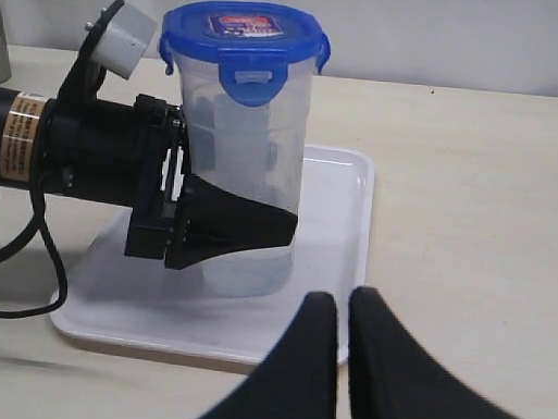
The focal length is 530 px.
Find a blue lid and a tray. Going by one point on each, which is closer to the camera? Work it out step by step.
Blue lid: at (236, 35), depth ≈ 26.6 cm
Tray: at (127, 302), depth ≈ 36.5 cm
Comparison: 26.6 < 36.5
Answer: blue lid
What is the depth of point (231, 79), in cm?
26.7
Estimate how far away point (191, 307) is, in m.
0.367
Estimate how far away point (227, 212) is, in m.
0.306
